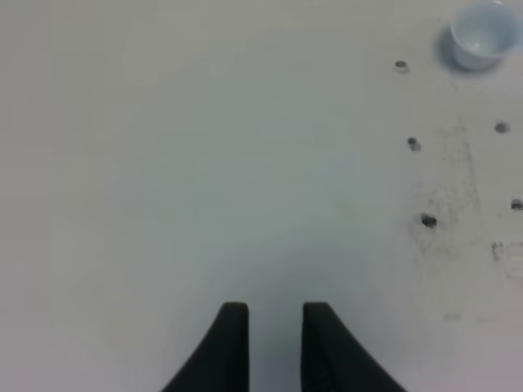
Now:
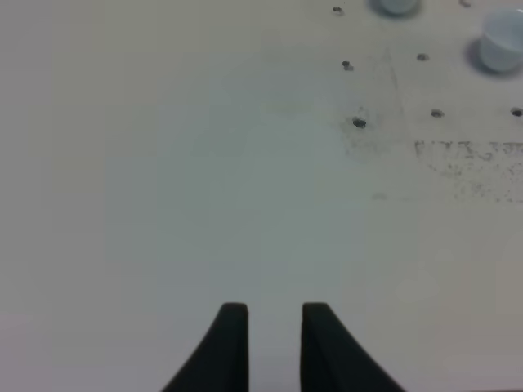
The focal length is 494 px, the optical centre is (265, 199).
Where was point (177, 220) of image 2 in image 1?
hidden
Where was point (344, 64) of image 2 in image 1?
[410, 141]
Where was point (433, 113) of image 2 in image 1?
[513, 205]
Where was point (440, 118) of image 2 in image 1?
[519, 210]
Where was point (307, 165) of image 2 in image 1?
[373, 279]
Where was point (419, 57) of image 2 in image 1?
[498, 128]
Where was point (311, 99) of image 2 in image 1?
[375, 191]
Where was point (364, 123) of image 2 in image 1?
[434, 221]
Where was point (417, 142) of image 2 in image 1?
[494, 244]
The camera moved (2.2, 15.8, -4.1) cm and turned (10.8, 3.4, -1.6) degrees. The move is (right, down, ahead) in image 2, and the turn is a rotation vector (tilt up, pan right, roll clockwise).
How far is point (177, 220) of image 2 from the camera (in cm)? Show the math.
In image 1: hidden, so can't triangulate
Depth by eye ≈ 36.6 cm
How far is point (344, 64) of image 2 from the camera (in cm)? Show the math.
In image 1: (410, 141)
Lens distortion: small
Corrected for the turn = (410, 141) rotated by (-10.8, -3.4, 1.6) degrees = (378, 238)
Parallax in y = 238 - 64 = 174 px
Pixels from centre = 238 - 199 = 39 px
Depth = (focal length * move down - pixels from centre * move ahead) / parallax = (494 * 15.8 - 39 * (-4.1)) / 174 = (7805.2 - (-159.9)) / 174 = 7965.1 / 174 = 45.8 cm
